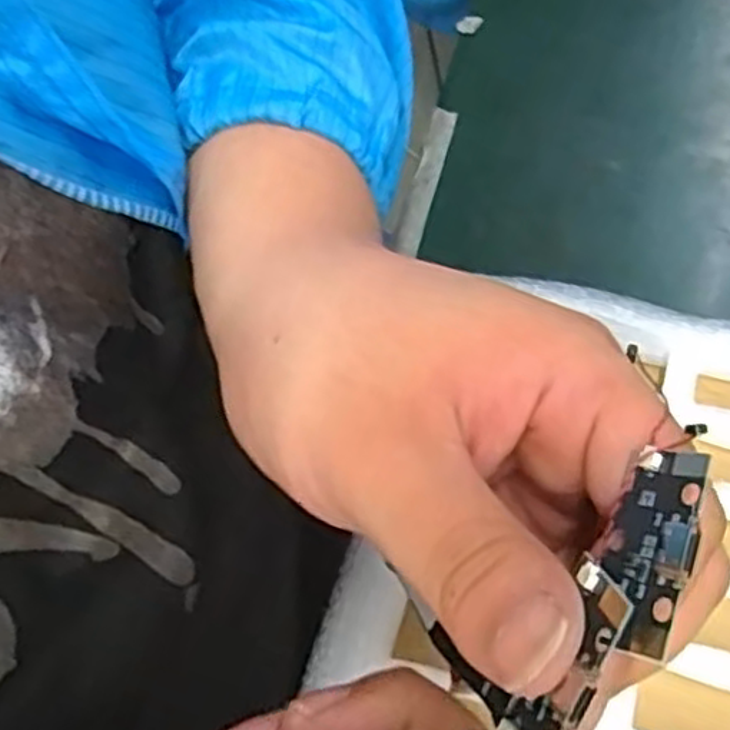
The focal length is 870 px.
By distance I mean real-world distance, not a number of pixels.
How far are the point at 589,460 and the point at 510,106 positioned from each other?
0.884 feet

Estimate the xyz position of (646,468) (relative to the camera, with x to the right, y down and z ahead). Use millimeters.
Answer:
(54, 19, 164)

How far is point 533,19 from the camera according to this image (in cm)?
41.9

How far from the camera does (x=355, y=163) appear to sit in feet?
0.831

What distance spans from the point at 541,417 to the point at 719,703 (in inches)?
6.23

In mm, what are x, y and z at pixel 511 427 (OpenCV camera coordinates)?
(32, 13, 185)

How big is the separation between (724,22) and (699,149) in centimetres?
7.9

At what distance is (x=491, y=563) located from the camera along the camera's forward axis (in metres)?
0.162

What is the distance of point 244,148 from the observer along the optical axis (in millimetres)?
242

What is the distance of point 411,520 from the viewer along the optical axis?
170mm

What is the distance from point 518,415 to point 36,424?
0.117m

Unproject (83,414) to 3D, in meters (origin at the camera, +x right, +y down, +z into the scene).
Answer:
(-0.067, 0.010, 0.234)

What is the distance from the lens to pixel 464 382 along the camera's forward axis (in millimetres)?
184

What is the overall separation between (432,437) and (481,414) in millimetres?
14

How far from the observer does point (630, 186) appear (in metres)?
0.378

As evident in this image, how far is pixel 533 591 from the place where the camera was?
157 millimetres

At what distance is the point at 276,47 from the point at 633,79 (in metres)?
0.217

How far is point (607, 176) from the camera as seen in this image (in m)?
0.382
